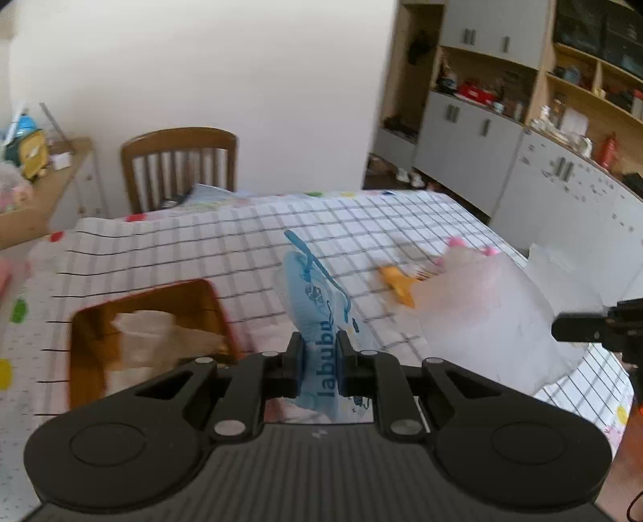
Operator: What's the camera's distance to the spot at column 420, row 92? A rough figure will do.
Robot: around 259 centimeters
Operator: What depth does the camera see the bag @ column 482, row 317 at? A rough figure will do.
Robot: around 18 centimeters
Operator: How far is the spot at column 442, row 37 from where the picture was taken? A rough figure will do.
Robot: around 191 centimeters
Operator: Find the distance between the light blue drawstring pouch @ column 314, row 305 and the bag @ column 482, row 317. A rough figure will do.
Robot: around 12 centimeters
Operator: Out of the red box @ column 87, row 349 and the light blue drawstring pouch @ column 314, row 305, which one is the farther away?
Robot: the red box
